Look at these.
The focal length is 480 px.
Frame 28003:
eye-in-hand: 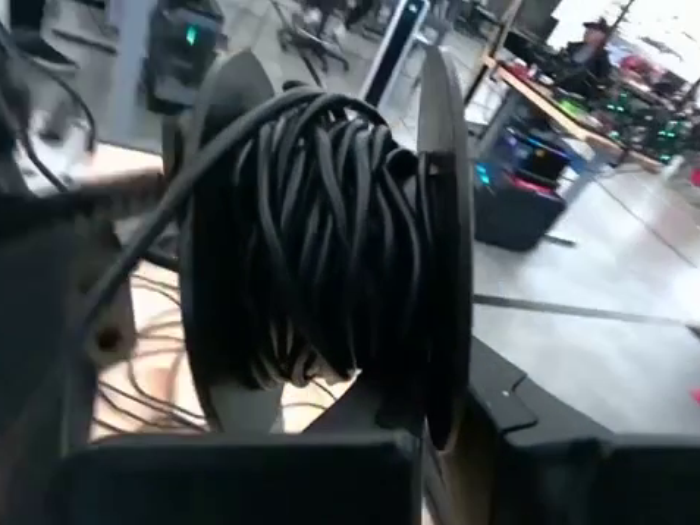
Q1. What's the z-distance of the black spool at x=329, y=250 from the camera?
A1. 0.09 m

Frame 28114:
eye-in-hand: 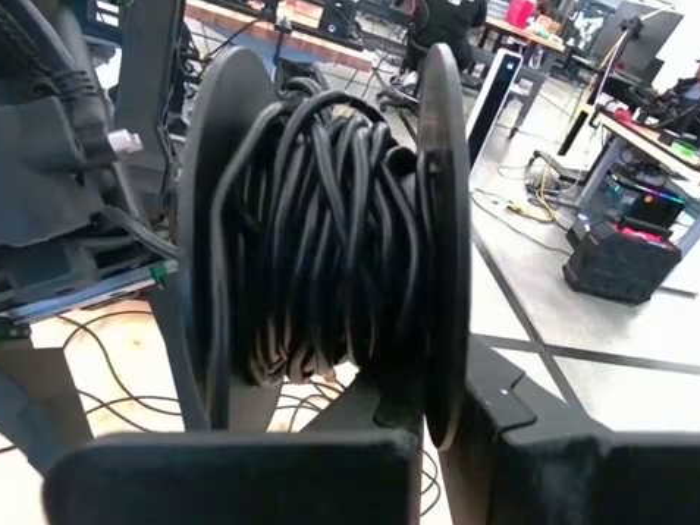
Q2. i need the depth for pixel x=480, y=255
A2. 2.54 m

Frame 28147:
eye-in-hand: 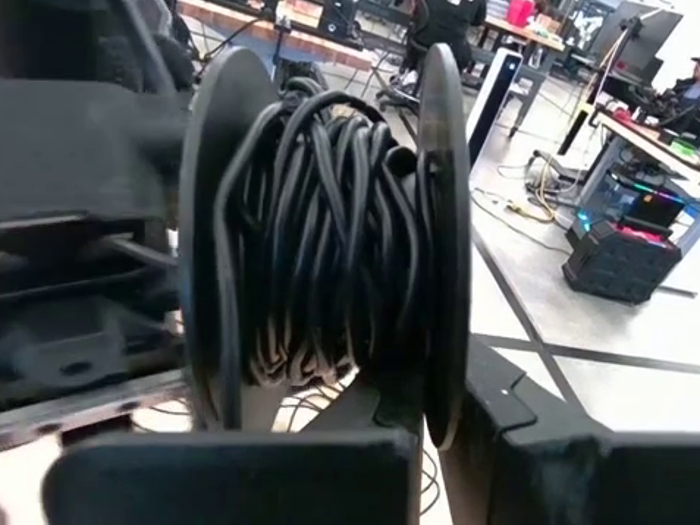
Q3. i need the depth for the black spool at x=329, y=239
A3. 0.09 m

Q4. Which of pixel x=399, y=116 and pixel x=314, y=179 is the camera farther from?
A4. pixel x=399, y=116

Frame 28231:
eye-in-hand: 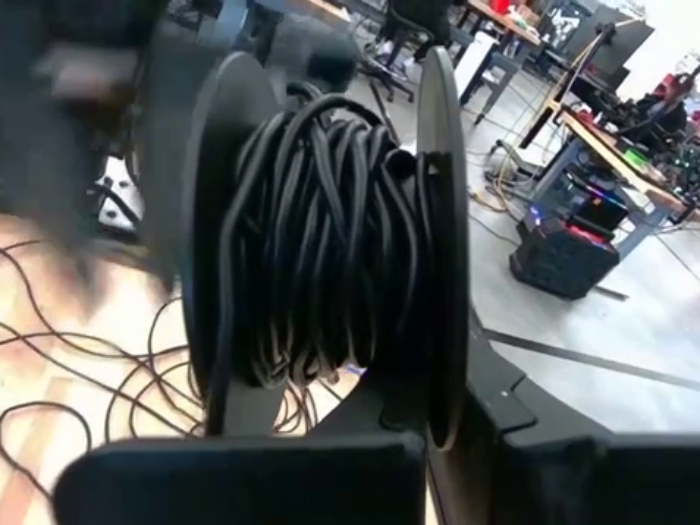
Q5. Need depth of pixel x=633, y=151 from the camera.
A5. 2.96 m

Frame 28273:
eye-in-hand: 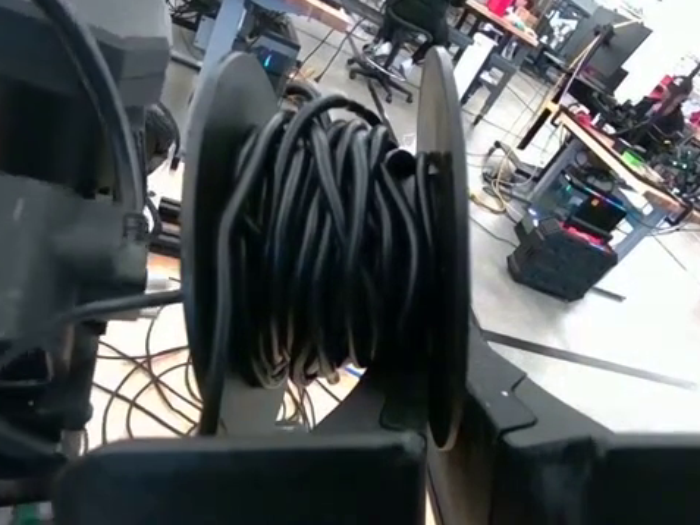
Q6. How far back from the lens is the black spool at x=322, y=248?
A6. 0.09 m

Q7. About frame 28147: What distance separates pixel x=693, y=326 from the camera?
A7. 2.56 m

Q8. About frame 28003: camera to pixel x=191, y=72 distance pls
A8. 2.37 m

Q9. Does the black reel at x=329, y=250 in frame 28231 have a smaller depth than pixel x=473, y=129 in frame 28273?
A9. yes

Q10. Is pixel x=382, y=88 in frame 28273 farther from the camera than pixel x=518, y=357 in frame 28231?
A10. yes

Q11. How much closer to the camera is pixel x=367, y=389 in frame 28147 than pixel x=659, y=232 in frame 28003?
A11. 4.12 m

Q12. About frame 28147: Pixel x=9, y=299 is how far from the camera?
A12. 0.13 m

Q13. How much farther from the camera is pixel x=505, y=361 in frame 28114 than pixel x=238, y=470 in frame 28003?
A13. 0.04 m

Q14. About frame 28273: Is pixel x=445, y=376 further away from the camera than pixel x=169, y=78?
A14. no

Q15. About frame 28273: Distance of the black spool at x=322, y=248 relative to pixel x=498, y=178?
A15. 3.75 m

